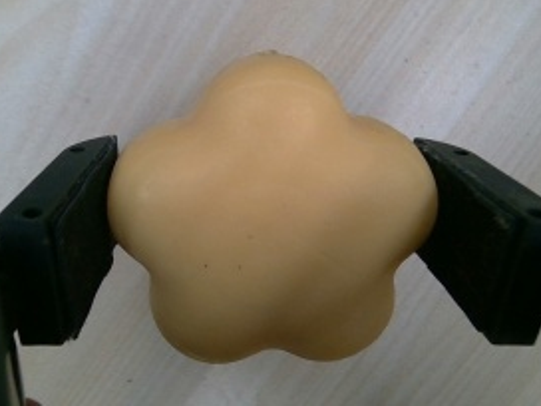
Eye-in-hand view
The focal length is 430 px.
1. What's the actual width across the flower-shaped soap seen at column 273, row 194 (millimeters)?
Somewhere near 54 millimeters.
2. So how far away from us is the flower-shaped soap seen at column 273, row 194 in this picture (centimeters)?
The flower-shaped soap seen at column 273, row 194 sits about 6.9 centimeters away.
